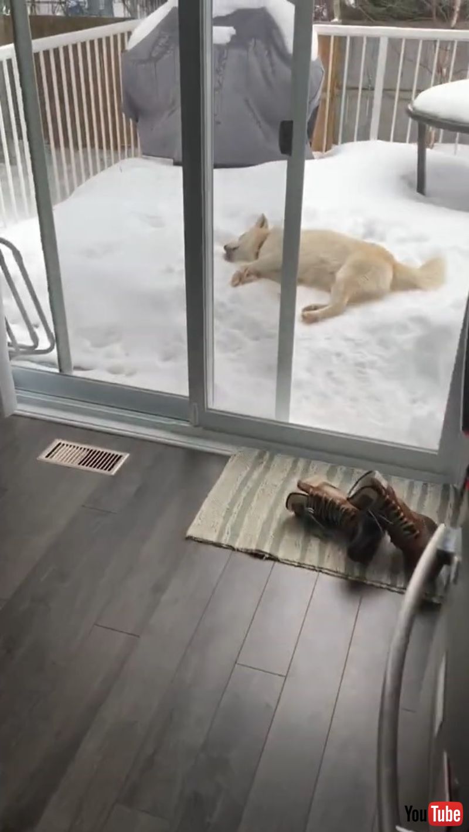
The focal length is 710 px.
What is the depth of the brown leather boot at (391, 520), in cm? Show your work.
Endpoints: (362, 475), (424, 551)
Real size ≈ 24.6 cm
Size in the image = √((424 − 362)² + (551 − 475)²) = 98 px
Distance from the camera = focal length × real size / size in the image = 710 × 24.6 / 98 = 178.2 cm
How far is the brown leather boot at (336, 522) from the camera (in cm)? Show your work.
Endpoints: (297, 486), (377, 549)
Real size ≈ 27.0 cm
Size in the image = √((377 − 297)² + (549 − 486)²) = 102 px
Distance from the camera = focal length × real size / size in the image = 710 × 27.0 / 102 = 187.9 cm
